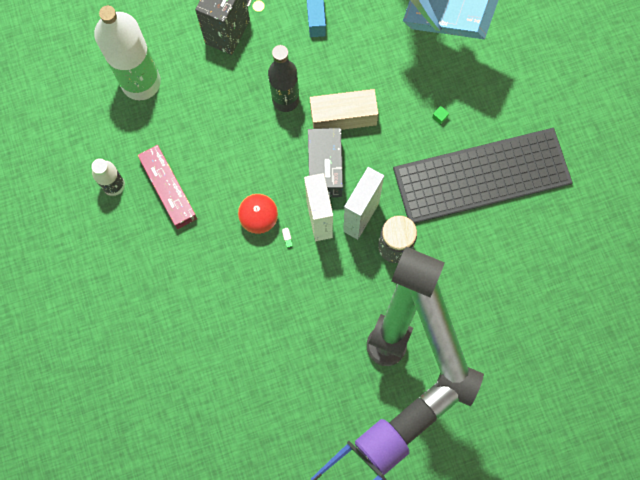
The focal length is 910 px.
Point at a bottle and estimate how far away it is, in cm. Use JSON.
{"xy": [283, 81], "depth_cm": 184.3}
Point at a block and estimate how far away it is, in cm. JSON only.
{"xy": [344, 110], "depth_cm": 191.9}
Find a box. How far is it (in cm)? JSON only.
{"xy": [222, 22], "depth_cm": 187.8}
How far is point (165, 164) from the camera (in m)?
1.924
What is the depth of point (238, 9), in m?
1.929
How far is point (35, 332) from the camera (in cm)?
187.5
